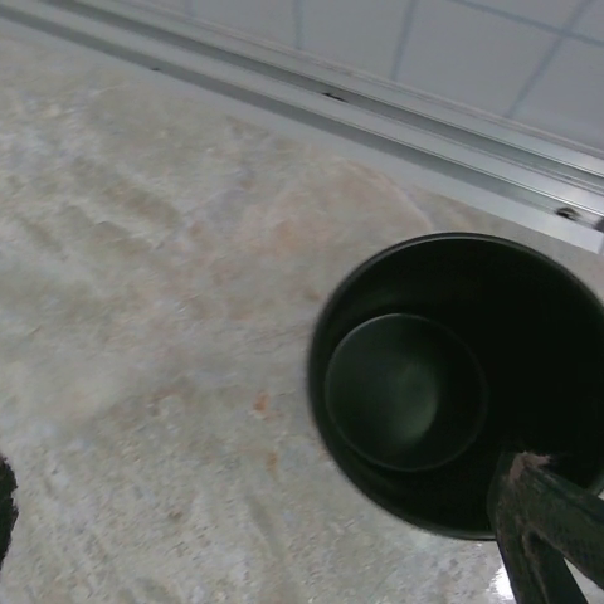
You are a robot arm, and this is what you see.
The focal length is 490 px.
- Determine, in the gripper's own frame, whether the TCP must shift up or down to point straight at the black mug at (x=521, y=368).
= down
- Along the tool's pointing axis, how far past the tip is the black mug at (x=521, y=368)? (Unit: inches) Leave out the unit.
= 3.2
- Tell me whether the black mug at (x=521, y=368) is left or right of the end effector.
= right
